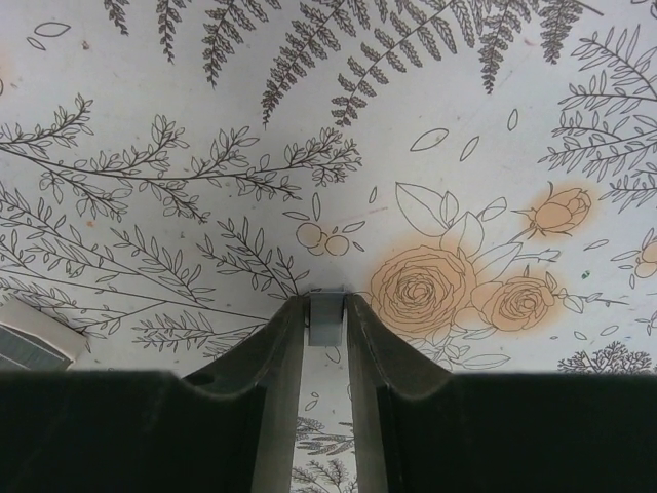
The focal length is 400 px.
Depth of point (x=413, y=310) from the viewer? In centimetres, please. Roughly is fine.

~16 cm.

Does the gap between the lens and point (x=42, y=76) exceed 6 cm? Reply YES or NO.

YES.

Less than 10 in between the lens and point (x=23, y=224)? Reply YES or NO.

YES.

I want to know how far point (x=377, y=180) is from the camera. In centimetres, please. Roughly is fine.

~13 cm.

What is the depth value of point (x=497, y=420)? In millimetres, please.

~31 mm.

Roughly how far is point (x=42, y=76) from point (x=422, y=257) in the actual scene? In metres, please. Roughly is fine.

~0.13 m.

